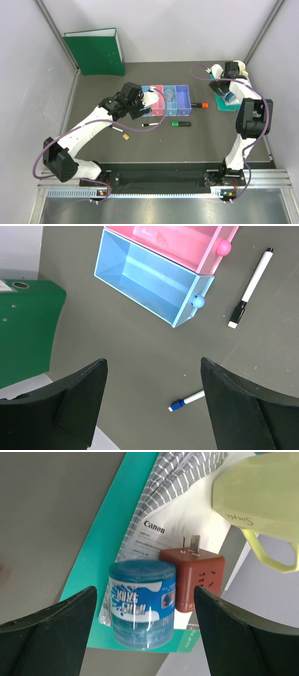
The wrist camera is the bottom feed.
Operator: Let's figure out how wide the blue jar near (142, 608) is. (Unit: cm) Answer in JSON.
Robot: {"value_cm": 6.0}
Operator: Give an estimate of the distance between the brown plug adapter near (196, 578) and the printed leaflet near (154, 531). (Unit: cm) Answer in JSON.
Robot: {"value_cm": 7.0}
